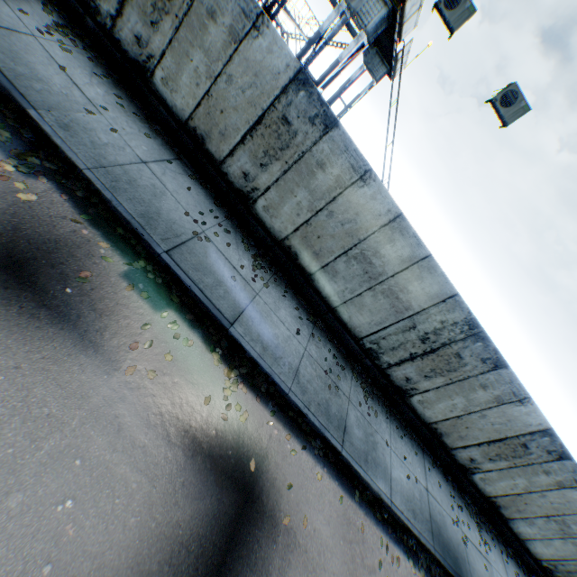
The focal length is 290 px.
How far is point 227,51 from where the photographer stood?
241 inches

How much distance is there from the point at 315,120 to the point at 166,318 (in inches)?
201

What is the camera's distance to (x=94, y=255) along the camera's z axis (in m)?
4.54

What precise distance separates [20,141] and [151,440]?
5.01m

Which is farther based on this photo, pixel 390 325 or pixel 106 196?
pixel 390 325

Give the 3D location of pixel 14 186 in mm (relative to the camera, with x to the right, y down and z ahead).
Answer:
(-3953, -1478, 4168)

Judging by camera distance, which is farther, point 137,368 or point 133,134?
point 133,134

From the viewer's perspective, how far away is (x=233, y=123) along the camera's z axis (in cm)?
673

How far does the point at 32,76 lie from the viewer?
5109mm

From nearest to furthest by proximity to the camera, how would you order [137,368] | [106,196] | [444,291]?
[137,368] → [106,196] → [444,291]

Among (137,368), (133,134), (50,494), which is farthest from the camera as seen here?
(133,134)

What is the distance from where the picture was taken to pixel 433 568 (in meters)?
6.99

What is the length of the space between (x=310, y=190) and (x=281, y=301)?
2.83 metres

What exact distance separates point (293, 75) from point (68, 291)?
5.81 meters

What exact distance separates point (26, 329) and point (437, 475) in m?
11.2

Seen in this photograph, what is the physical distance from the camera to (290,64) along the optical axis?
5.91 meters

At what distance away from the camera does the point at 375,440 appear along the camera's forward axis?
7.52 meters

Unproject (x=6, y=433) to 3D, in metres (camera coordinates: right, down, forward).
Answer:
(-2.86, 1.47, 2.92)

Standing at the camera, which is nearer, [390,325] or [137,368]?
[137,368]

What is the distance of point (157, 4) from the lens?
241 inches

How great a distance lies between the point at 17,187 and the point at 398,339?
850 cm

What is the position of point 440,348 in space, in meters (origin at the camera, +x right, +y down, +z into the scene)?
(4.11, 1.62, 7.80)

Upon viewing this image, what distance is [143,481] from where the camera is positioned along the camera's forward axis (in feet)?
11.7
